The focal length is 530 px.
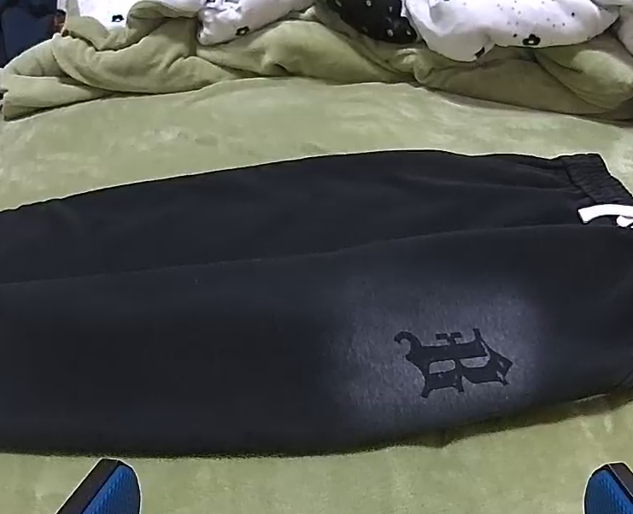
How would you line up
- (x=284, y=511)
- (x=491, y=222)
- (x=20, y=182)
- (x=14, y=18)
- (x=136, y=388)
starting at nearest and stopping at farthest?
(x=284, y=511)
(x=136, y=388)
(x=491, y=222)
(x=20, y=182)
(x=14, y=18)

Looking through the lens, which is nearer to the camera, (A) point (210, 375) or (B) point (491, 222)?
(A) point (210, 375)

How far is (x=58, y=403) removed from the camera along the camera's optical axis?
11.94 inches

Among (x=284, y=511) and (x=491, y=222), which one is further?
(x=491, y=222)

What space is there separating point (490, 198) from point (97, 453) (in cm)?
39.6

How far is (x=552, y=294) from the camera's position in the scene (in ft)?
1.151

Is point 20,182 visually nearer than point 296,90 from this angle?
Yes

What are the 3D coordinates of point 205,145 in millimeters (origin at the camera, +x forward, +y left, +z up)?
(636, 138, 139)

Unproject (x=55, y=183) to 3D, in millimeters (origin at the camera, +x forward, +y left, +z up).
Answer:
(596, 326, 98)

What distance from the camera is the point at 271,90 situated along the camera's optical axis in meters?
0.774

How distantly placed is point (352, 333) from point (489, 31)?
52.7 cm

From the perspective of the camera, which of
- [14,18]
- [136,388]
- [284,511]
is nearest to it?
[284,511]

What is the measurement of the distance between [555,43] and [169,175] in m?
0.545

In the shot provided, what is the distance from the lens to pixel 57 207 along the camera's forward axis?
0.526 metres

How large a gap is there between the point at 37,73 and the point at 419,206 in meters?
0.762

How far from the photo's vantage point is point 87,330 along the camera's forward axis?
1.118ft

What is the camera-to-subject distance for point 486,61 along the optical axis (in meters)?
0.726

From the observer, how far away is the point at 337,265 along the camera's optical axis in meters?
0.368

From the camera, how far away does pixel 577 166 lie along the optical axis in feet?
1.675

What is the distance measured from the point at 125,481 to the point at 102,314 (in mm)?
272

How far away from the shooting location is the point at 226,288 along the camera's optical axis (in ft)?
1.178

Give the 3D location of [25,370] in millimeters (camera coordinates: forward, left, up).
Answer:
(321, 205, -73)

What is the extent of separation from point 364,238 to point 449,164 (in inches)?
5.94
